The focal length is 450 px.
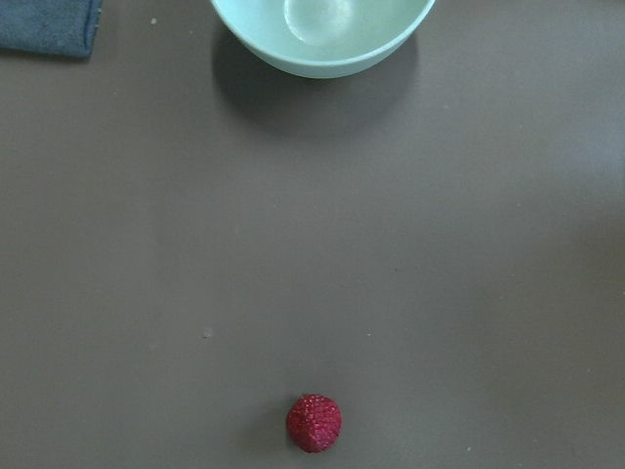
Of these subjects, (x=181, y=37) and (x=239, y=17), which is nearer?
(x=239, y=17)

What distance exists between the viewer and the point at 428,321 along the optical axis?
0.910 feet

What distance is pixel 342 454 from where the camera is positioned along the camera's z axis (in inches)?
10.64

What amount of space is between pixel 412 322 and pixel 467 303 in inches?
1.41

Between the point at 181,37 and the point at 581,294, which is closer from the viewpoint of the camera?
the point at 581,294

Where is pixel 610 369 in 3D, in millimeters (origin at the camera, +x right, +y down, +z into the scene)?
(179, 82, 271)

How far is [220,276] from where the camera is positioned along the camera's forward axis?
0.284m

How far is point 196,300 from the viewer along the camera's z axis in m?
0.283

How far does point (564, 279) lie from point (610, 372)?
2.39 inches

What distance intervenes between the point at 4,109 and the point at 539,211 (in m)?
0.355

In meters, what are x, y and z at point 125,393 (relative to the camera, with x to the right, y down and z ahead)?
(-0.116, 0.099, 0.278)

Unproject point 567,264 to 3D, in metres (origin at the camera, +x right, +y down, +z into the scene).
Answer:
(0.157, 0.019, 0.278)

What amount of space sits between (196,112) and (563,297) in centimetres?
25.9

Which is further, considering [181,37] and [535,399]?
[181,37]

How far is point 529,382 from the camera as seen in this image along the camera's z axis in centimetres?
27.2

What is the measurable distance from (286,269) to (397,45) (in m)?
0.144

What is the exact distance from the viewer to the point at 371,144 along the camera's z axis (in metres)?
0.290

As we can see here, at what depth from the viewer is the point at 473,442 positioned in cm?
26.9

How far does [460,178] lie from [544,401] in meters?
0.144

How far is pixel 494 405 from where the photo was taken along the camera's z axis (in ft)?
0.888

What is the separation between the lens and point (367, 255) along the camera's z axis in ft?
0.927
